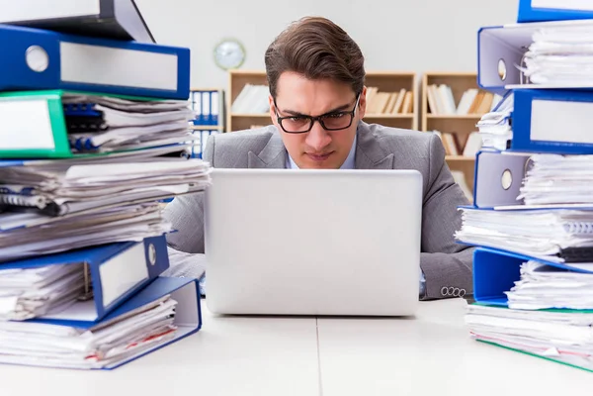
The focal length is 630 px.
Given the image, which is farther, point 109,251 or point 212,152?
point 212,152

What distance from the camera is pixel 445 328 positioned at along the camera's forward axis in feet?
3.29

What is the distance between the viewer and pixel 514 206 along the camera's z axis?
2.85 ft

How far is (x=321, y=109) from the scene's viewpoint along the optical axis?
1.72 metres

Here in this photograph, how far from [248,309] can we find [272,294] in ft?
0.16

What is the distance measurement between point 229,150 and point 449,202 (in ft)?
2.31

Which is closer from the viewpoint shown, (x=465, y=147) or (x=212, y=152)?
(x=212, y=152)

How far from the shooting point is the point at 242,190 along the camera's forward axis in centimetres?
99

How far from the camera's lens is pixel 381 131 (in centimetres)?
207

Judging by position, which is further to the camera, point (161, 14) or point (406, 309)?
point (161, 14)

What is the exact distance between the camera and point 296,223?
3.23 feet

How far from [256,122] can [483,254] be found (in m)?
4.69

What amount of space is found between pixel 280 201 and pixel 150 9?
17.1 feet

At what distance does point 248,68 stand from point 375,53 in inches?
46.0

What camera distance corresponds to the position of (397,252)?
99 centimetres

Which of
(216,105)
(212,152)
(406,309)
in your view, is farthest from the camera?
(216,105)

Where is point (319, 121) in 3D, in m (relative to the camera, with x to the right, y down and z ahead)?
(0.06, -0.21, 1.74)

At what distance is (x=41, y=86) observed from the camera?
0.77m

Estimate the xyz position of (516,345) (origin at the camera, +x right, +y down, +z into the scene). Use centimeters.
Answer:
(31, 20, 88)

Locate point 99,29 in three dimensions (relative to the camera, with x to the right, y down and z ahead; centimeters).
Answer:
(-26, -22, 82)

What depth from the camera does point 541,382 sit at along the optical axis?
76cm

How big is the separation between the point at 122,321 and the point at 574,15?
72 centimetres

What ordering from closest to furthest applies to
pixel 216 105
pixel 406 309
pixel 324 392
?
pixel 324 392, pixel 406 309, pixel 216 105
